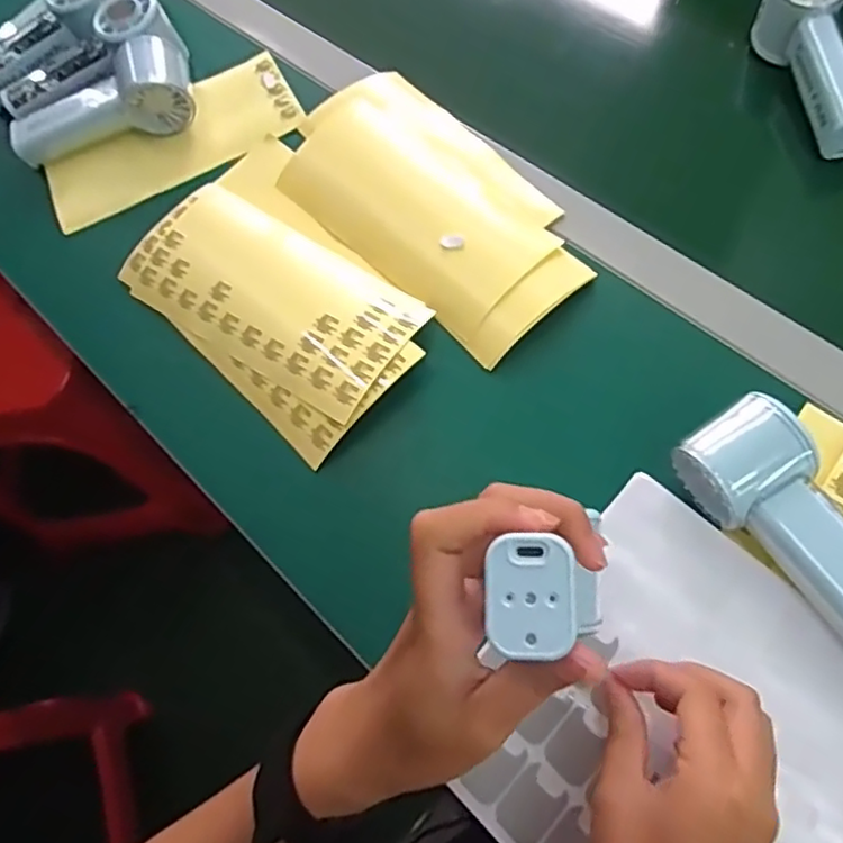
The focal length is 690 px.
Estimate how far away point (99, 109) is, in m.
0.56
